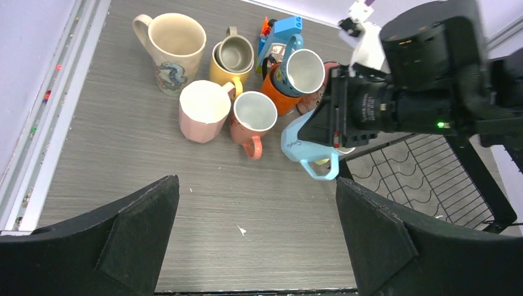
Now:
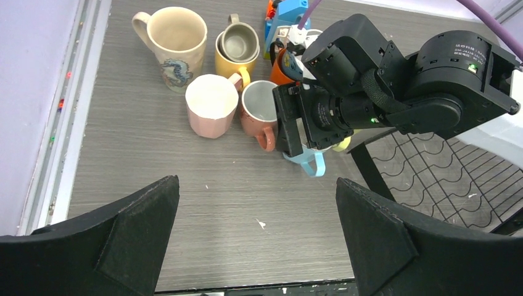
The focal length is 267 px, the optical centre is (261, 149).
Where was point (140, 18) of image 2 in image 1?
[141, 20]
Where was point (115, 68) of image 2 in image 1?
[109, 65]
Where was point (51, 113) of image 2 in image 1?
[36, 103]
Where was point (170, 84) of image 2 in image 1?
[163, 87]
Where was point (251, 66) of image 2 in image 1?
[245, 77]
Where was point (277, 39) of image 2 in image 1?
[270, 55]
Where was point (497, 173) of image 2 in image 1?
[461, 198]
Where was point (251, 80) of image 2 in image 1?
[244, 90]
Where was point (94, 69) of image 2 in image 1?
[86, 64]
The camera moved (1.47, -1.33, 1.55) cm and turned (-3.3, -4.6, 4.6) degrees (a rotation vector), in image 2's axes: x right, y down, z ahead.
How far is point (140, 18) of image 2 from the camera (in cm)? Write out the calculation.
Match in image 1: (141, 20)
Lens distortion: small
Without the rotation = (141, 20) rotated by (3.3, 4.6, -4.6) degrees = (153, 15)
Shift in x = 153 - 140 = 13 px
Pixels from centre = 153 - 261 = -108 px
Depth = (focal length · move right - pixels from centre · move ahead) / shift = (267 · 1.47 - (-108) · 1.55) / 13 = (392.49 - (-167.4)) / 13 = 559.89 / 13 = 43.1 cm
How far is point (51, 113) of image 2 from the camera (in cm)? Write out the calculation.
Match in image 1: (36, 103)
Lens distortion: small
Without the rotation = (36, 103) rotated by (3.3, 4.6, -4.6) degrees = (65, 107)
Shift in x = 65 - 51 = 14 px
Pixels from centre = 65 - 261 = -196 px
Depth = (focal length · move right - pixels from centre · move ahead) / shift = (267 · 1.47 - (-196) · 1.55) / 14 = (392.49 - (-303.8)) / 14 = 696.29 / 14 = 49.7 cm
